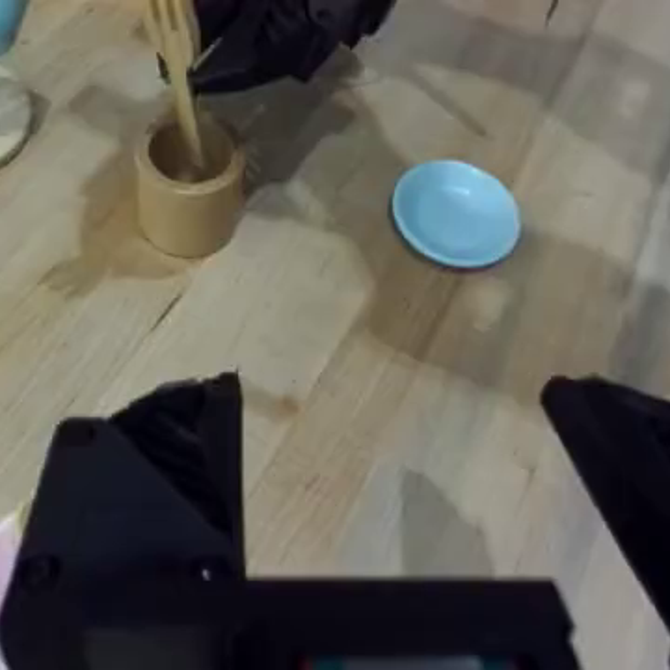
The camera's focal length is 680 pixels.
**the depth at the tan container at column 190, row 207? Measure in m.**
0.351m.

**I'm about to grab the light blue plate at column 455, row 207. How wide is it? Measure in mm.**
Maybe 79mm.

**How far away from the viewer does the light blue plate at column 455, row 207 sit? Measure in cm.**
42.2cm or so.

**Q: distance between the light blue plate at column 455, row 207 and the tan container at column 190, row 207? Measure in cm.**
approx 17.5cm

